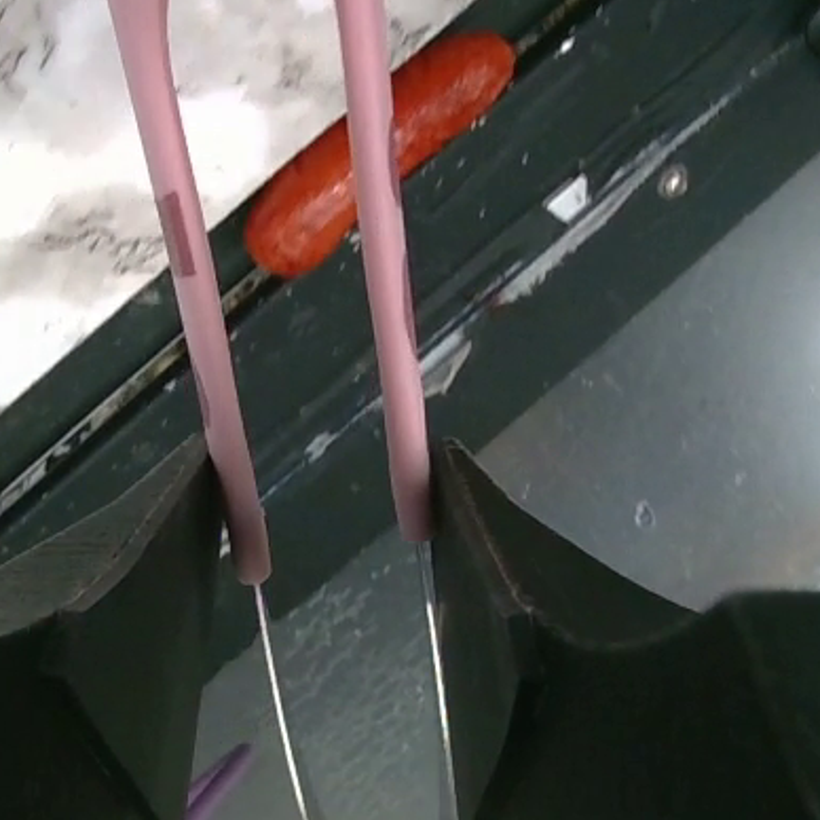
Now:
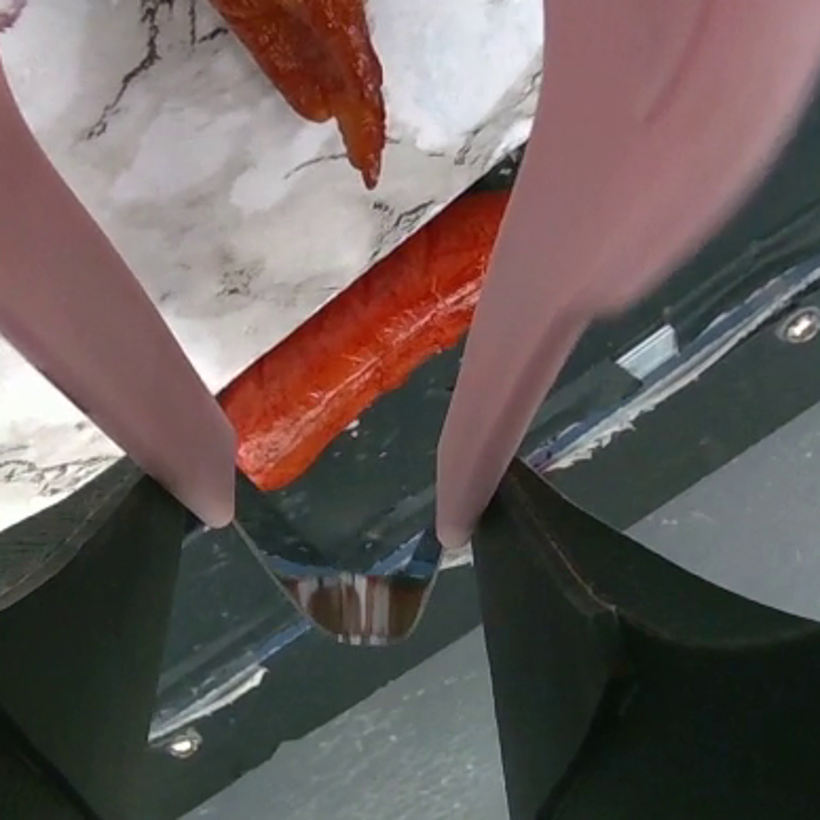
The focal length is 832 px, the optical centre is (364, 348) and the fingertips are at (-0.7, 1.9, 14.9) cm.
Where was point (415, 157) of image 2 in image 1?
out of view
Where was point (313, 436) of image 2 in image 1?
[340, 215]
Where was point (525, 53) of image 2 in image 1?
out of view
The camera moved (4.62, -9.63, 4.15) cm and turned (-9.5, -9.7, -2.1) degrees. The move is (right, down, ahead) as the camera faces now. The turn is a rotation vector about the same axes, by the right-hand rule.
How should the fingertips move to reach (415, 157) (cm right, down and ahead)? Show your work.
Match in image 1: out of view, so can't triangulate
Depth by eye ≈ 15.9 cm
Right of the camera = (x - centre x) * depth / focal length = (415 - 364) * 15.9 / 832 = 1.0 cm
Down from the camera = (y - centre y) * depth / focal length = (157 - 348) * 15.9 / 832 = -3.7 cm
From the fingertips = (right, down, depth) - fingertips = (1.0, -3.7, 15.9) - (-0.7, 1.9, 14.9) = (1.7, -5.6, 1.0) cm
Between the fingers? no
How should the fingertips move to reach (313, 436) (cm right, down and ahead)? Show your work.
Match in image 1: (340, 215)
Lens distortion: small
With the camera's turn undone = (340, 215) rotated by (9.5, 9.7, 2.1) degrees = (492, 68)
Parallax in y = 68 - 436 = -368 px
Pixels from centre = 68 - 348 = -280 px
Depth = (focal length * move down - pixels from centre * move ahead) / parallax = (832 * (-9.63) - (-280) * 4.15) / (-368) = (-8012.16 - (-1162)) / (-368) = -6850.16 / (-368) = 18.6 cm
Right of the camera = (x - centre x) * depth / focal length = (313 - 364) * 18.6 / 832 = -1.1 cm
Down from the camera = (y - centre y) * depth / focal length = (436 - 348) * 18.6 / 832 = 2.0 cm
From the fingertips = (right, down, depth) - fingertips = (-1.1, 2.0, 18.6) - (-0.7, 1.9, 14.9) = (-0.4, 0.1, 3.7) cm
Between the fingers? no
